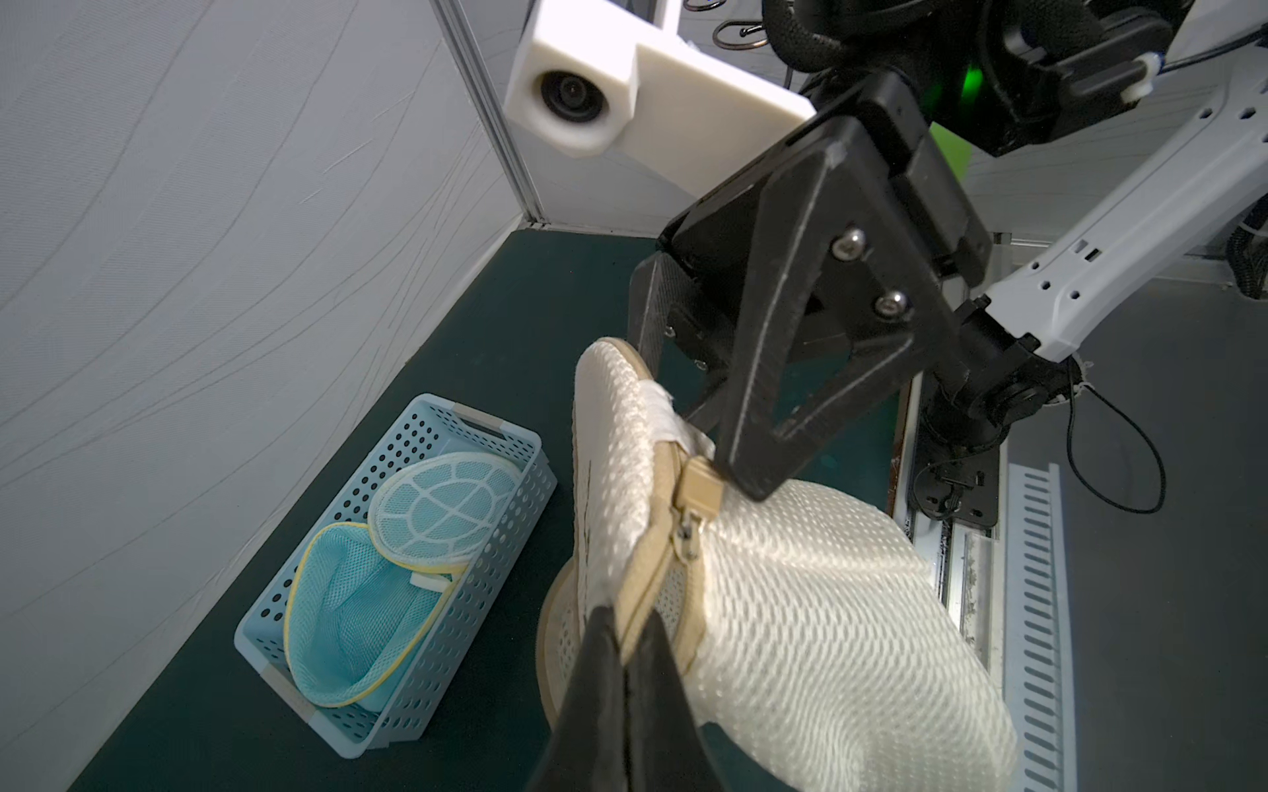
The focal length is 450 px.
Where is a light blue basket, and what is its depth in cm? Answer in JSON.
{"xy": [438, 427], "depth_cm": 59.7}
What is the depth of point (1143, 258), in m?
0.31
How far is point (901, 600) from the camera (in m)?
0.13
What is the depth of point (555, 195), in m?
0.89
